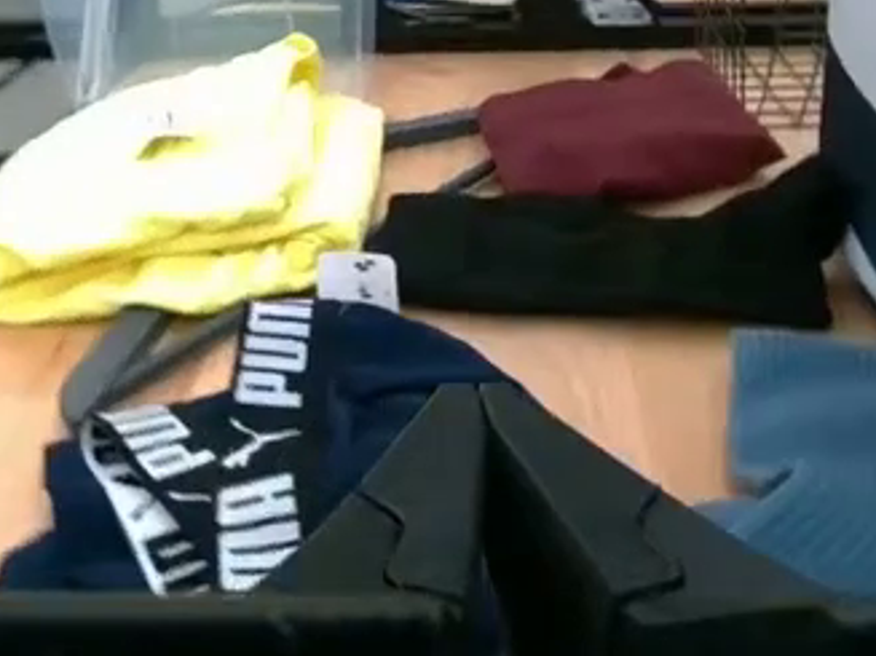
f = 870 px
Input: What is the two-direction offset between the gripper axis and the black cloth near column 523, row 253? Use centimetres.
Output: Right by 5.7 centimetres / down by 8.8 centimetres
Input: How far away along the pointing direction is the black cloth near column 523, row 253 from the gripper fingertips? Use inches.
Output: Approx. 12.2 inches
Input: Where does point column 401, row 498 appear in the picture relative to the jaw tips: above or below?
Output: Below
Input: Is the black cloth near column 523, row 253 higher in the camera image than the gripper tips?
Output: Yes
